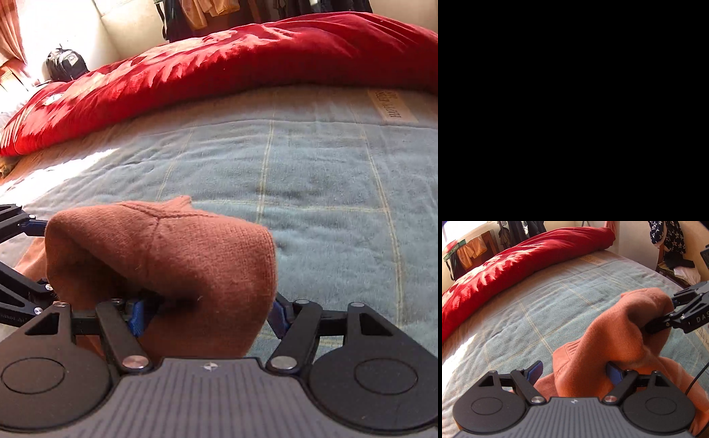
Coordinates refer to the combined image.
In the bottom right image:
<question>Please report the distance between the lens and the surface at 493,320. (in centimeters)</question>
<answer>Roughly 34.8 centimeters</answer>
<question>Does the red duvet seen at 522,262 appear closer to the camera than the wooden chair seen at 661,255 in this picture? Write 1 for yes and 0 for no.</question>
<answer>1</answer>
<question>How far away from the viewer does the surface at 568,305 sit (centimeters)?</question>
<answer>Roughly 33.7 centimeters</answer>
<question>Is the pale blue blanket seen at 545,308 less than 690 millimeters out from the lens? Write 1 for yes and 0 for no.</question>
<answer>1</answer>
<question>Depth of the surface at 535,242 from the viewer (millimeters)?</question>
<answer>Roughly 529 millimeters</answer>
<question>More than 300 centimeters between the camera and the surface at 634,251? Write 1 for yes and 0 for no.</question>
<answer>0</answer>
